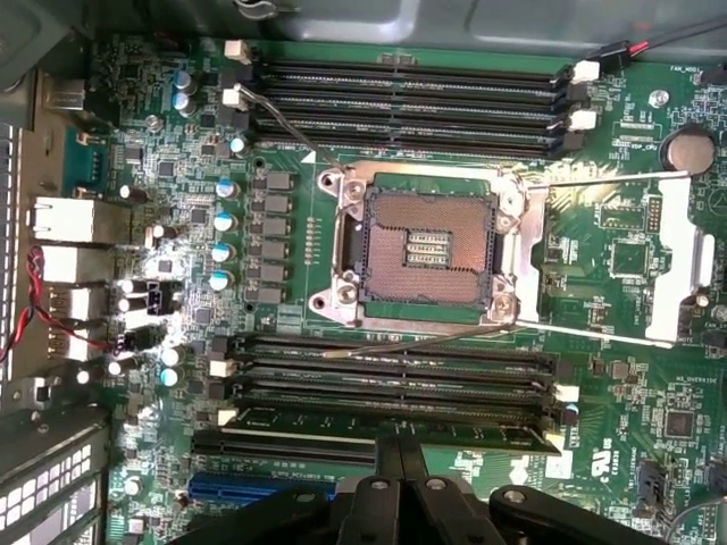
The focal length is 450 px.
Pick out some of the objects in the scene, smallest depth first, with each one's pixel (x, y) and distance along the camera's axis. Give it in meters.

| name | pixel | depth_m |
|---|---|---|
| black cable connector | [615, 57] | 0.190 |
| black RAM slot | [535, 82] | 0.198 |
| blue and silver capacitor | [225, 189] | 0.198 |
| blue and silver capacitor | [184, 105] | 0.198 |
| blue and silver capacitor | [237, 145] | 0.198 |
| blue and silver capacitor | [183, 81] | 0.199 |
| blue and silver capacitor | [224, 221] | 0.199 |
| blue and silver capacitor | [222, 252] | 0.199 |
| blue and silver capacitor | [220, 279] | 0.200 |
| black RAM slot | [391, 120] | 0.200 |
| black RAM slot | [250, 343] | 0.201 |
| blue expansion slot | [206, 486] | 0.201 |
| black RAM slot | [387, 92] | 0.201 |
| black RAM slot | [203, 442] | 0.201 |
| black RAM slot | [489, 376] | 0.201 |
| black RAM slot | [357, 139] | 0.202 |
| green computer motherboard | [644, 444] | 0.204 |
| black RAM slot | [301, 387] | 0.204 |
| black RAM slot | [362, 407] | 0.206 |

